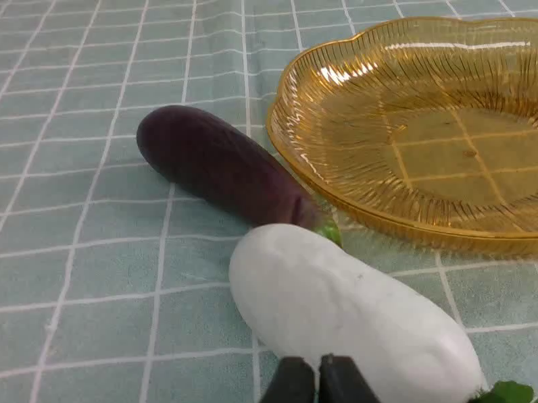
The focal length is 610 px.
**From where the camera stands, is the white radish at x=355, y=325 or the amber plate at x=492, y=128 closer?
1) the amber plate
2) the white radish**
2) the white radish

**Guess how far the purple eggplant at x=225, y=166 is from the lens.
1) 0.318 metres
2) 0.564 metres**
1) 0.318 metres

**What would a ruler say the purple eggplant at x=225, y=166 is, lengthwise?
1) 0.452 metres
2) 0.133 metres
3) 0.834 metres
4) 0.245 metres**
2) 0.133 metres

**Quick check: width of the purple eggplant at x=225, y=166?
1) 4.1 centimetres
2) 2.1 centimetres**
1) 4.1 centimetres

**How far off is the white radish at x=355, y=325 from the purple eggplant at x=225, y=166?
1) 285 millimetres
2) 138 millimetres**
2) 138 millimetres

